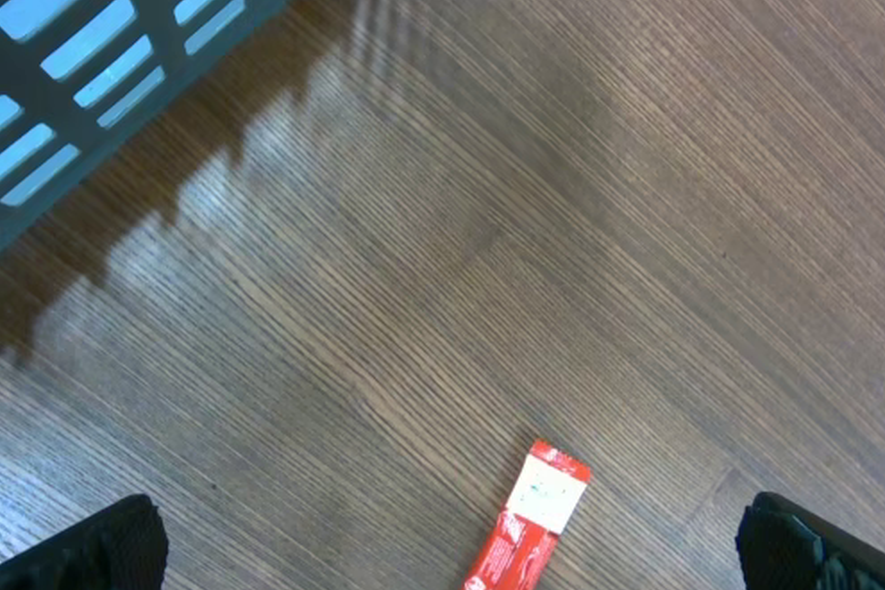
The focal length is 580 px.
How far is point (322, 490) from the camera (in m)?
0.241
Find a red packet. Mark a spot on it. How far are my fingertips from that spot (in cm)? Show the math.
Where the fingertips would meet: at (449, 527), depth ≈ 9.5 cm
Red packet: at (551, 483), depth ≈ 25.5 cm
Forward = object depth - fingertip depth = 25.5 - 9.5 = 16.0 cm
Right of the fingertips ≈ 4.3 cm
Down from the fingertips ≈ 3.7 cm
Total distance = sqrt(forward^2 + right^2 + down^2) = sqrt(16.0^2 + 4.3^2 + 3.7^2) = 17.0 cm
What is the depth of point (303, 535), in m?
0.239
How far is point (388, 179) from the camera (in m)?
0.252
